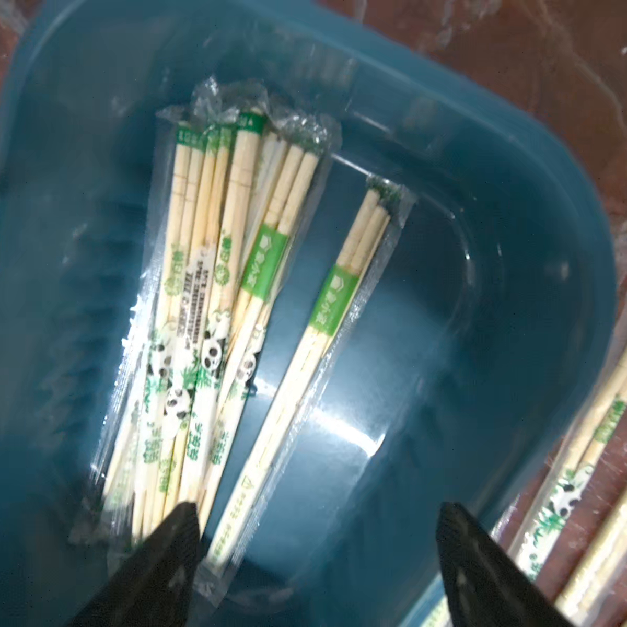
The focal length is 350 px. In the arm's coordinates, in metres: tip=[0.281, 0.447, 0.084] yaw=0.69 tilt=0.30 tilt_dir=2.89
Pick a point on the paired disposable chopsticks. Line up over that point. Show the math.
Paired disposable chopsticks: pixel (221, 282)
Going straight down, the gripper lands at: (344, 400)
Gap right in the picture: about -0.049 m
Gap up in the picture: about 0.051 m
Picture right, in the arm's axes = (cos(yaw), sin(yaw)) = (cos(0.69), sin(0.69)) = (0.771, 0.637)
Picture up, in the arm's axes = (-sin(yaw), cos(yaw)) = (-0.637, 0.771)
Move = gap right * picture right + gap up * picture up = -0.049 * (0.771, 0.637) + 0.051 * (-0.637, 0.771) = (-0.070, 0.008) m
New position = tip + move = (0.281, 0.447) + (-0.070, 0.008) = (0.211, 0.455) m
Length of the move = sqrt((-0.070)^2 + 0.008^2) = 0.070 m
Lined up already (within 0.02 m)? 0.070 >= 0.02, so no
